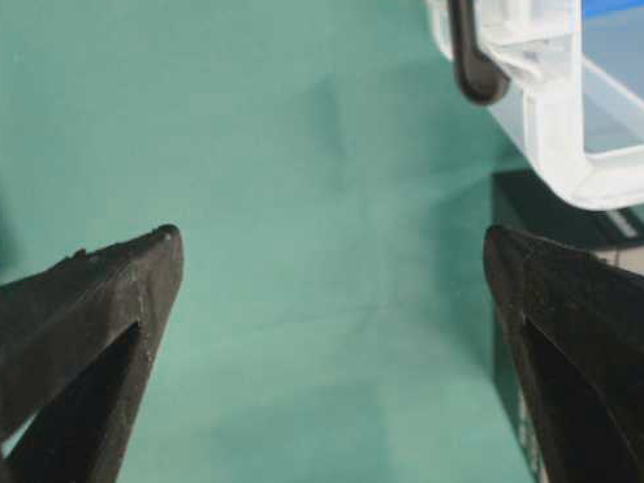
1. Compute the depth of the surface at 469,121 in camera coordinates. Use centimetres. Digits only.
41.7
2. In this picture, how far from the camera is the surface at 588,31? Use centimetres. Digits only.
36.6
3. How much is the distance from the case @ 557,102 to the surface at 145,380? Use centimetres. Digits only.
15.3
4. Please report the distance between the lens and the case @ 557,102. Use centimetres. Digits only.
24.4
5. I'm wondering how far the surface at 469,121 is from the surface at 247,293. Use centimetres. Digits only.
14.7
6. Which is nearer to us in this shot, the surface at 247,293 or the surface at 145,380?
surface at 145,380
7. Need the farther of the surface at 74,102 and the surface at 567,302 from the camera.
surface at 74,102
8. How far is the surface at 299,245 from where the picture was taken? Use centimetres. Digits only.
43.7
